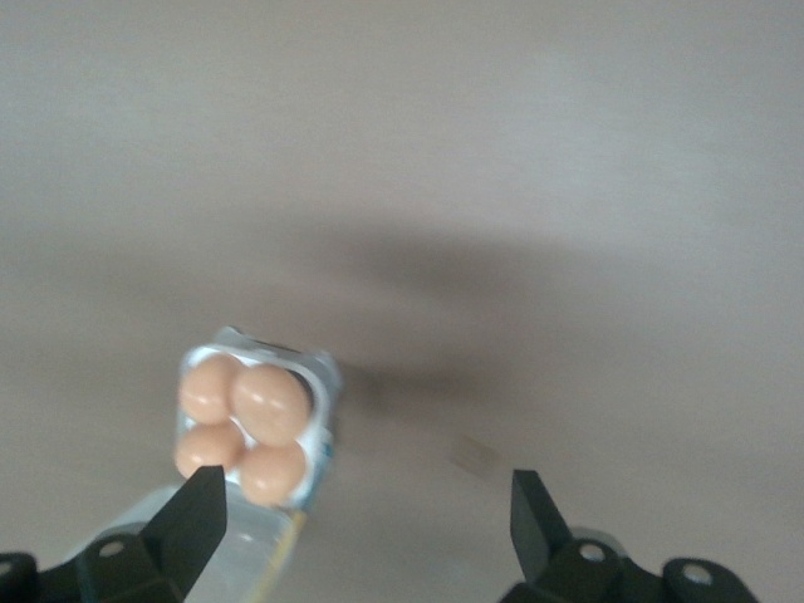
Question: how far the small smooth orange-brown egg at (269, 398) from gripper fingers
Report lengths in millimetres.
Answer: 142 millimetres.

